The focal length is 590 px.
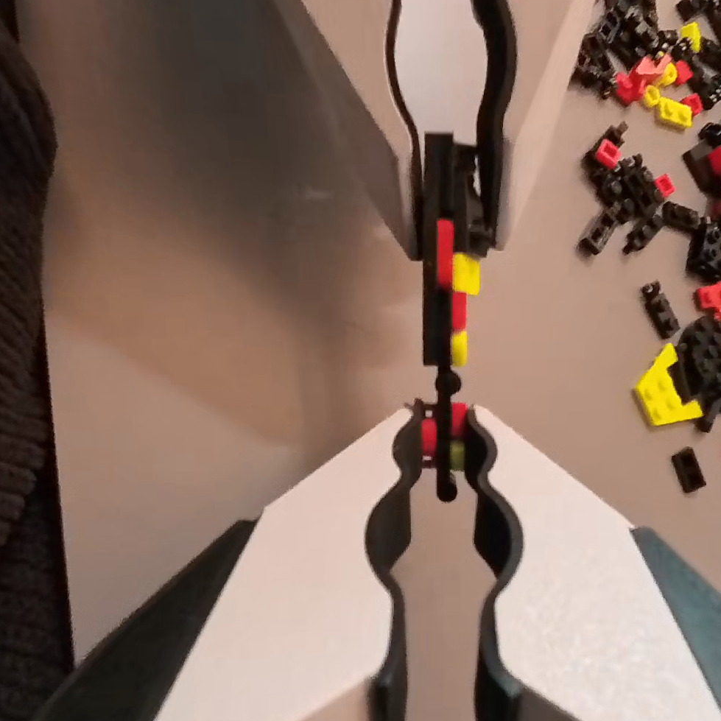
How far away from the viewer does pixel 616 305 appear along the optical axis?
214mm

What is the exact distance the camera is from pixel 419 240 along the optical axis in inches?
5.58

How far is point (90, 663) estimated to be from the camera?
7.2 cm

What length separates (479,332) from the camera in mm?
193

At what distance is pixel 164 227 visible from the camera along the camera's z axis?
170mm

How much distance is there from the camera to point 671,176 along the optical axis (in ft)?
0.782

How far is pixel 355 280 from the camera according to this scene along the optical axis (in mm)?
183
